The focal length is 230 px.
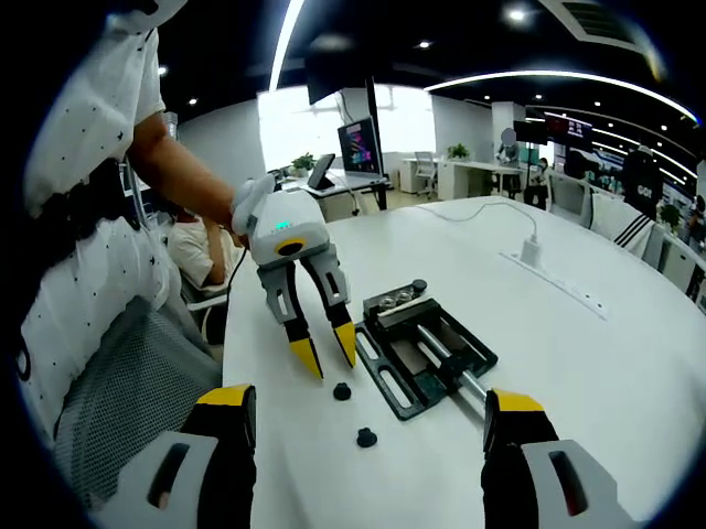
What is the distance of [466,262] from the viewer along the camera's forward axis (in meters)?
0.435

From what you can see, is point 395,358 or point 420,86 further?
point 420,86

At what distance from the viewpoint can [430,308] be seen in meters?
0.269

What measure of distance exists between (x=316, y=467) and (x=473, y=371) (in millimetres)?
182

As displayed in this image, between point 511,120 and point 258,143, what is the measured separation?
15.936ft

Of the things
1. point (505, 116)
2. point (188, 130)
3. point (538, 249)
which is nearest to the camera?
point (538, 249)

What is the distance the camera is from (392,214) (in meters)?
0.752

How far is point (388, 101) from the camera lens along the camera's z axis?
11.542ft

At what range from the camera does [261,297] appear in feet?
1.329

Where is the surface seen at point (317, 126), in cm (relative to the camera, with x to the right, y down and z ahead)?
(-82.3, -280.0, 356.3)

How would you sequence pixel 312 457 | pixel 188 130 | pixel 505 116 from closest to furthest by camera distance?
1. pixel 312 457
2. pixel 188 130
3. pixel 505 116

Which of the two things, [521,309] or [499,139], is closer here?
[521,309]

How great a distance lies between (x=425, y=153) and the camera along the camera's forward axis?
346.4cm

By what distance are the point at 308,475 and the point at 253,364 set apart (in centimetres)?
16.5

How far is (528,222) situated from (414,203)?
302.8 cm

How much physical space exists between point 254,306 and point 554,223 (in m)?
0.959

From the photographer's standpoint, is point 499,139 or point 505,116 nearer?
point 505,116

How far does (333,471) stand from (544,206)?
13.321ft

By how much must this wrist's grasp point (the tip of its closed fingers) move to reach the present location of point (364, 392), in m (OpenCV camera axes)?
(-0.002, 0.058, 0.101)

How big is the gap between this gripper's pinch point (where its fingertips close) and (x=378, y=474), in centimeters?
10.7

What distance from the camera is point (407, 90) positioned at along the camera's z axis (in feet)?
11.403

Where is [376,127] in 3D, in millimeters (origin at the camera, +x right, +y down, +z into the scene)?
(51, -537, 700)

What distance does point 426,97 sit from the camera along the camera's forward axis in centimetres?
362.0

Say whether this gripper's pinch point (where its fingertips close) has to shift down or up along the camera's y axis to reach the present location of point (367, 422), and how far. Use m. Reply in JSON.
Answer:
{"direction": "down", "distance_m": 0.076}

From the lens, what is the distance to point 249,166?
3456 mm

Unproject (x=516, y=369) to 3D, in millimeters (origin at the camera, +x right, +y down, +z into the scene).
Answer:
(180, 105, 215)

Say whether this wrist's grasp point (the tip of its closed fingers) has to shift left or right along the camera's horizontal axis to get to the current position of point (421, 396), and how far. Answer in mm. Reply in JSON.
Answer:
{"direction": "right", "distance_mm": 53}
